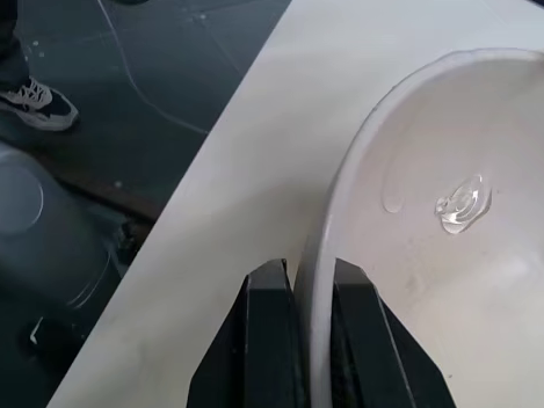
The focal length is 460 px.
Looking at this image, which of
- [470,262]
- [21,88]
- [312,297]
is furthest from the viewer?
[21,88]

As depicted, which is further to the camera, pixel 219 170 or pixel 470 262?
pixel 219 170

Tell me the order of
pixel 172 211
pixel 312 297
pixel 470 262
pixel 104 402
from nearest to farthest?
1. pixel 312 297
2. pixel 470 262
3. pixel 104 402
4. pixel 172 211

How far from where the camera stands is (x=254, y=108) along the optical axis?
338 millimetres

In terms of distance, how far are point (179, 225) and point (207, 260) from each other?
0.091 ft

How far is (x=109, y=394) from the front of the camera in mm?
214

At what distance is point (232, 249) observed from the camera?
27.4 centimetres

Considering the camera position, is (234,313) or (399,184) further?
(399,184)

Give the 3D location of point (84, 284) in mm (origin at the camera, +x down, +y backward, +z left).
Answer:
(72, -407, 168)

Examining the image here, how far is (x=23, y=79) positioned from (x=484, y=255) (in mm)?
1103

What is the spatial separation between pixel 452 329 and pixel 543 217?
1.86 inches

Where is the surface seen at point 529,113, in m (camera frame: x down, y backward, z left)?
(-0.025, -0.123, -0.070)

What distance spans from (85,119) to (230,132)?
860 mm

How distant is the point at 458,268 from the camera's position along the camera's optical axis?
14.5 cm

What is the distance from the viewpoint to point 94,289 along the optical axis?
1.367 ft

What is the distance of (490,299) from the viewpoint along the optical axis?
0.477ft

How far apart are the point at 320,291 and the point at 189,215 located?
0.22m

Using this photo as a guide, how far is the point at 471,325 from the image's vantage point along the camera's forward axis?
0.14m

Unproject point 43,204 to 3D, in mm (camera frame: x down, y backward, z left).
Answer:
(1, -363, 180)

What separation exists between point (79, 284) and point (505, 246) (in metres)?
0.36

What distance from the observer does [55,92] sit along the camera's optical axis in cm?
107.2

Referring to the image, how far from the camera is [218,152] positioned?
30.9cm

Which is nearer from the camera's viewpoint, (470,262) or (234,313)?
(234,313)
